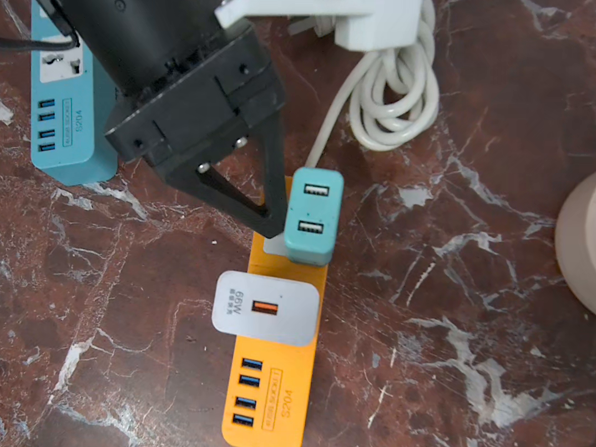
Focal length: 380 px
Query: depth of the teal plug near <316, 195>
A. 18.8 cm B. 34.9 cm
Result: A
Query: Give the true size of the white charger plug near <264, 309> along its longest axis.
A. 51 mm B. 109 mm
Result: A
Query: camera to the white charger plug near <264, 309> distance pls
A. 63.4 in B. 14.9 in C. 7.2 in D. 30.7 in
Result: C
